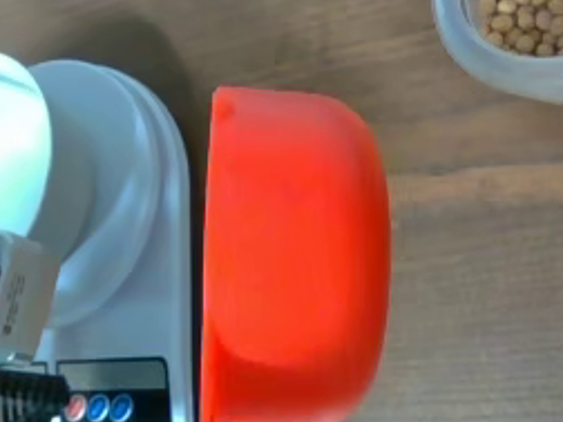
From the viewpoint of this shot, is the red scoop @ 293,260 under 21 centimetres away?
Yes.
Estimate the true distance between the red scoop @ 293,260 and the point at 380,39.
Approx. 27 centimetres.
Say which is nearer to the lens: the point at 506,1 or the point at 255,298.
The point at 255,298.
